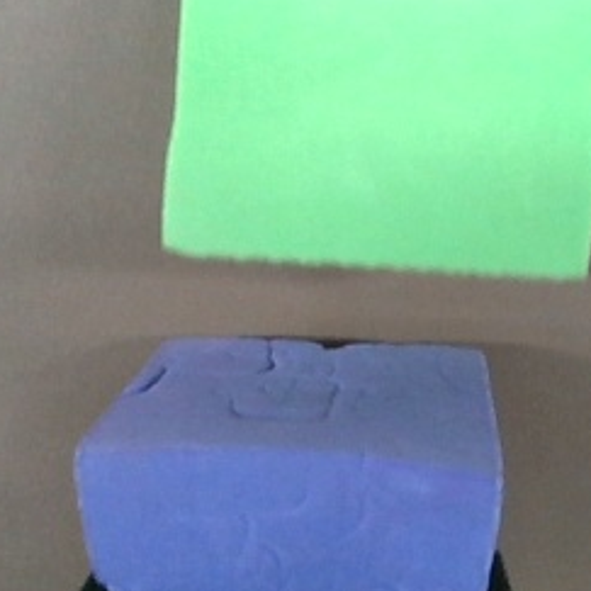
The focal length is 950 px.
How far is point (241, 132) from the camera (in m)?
0.126
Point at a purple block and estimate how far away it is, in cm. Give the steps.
Position in the image: (266, 477)
Edges: (76, 474), (499, 490)
Size in pixels = sqrt((499 - 76)^2 + (490 - 474)^2) = 423 px
Actual size ≈ 5.7 cm
Depth = focal length * actual size / size in pixels = 950 * 5.7 / 423 = 12.8 cm
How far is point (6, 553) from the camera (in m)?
0.207
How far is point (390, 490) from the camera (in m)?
0.125
